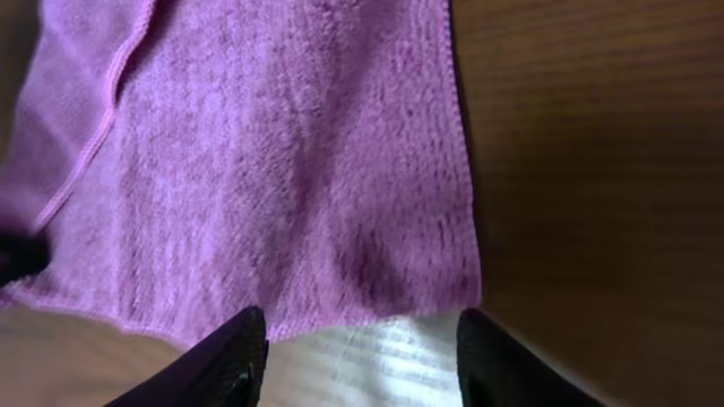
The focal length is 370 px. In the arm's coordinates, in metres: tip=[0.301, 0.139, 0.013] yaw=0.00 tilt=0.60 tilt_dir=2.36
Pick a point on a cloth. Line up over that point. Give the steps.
Cloth: at (234, 175)
Where the gripper would land: (391, 311)
Offset right in the picture ≈ -0.062 m
Offset up in the picture ≈ 0.043 m
Picture right, in the arm's axes = (cos(yaw), sin(yaw)) = (cos(0.00), sin(0.00)) = (1.000, 0.000)
Picture up, in the arm's axes = (-sin(yaw), cos(yaw)) = (0.000, 1.000)
Move = offset right × picture right + offset up × picture up = -0.062 × (1.000, 0.000) + 0.043 × (0.000, 1.000) = (-0.062, 0.043) m
New position = tip + move = (0.301, 0.139) + (-0.062, 0.043) = (0.239, 0.182) m
Distance to move = √((-0.062)² + 0.043²) = 0.075 m
Already lined up (within 0.02 m)? 0.075 ≥ 0.02, so no
